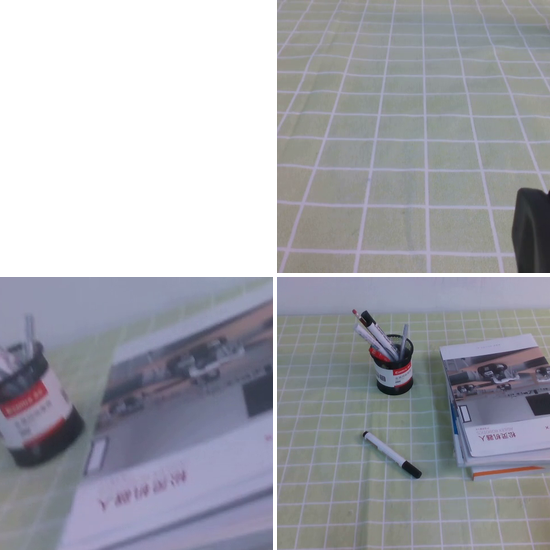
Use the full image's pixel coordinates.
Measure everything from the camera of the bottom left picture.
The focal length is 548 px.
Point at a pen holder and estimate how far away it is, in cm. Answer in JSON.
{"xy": [30, 414], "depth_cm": 56.2}
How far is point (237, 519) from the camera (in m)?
0.33
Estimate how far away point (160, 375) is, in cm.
50.7
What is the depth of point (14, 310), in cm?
85.0
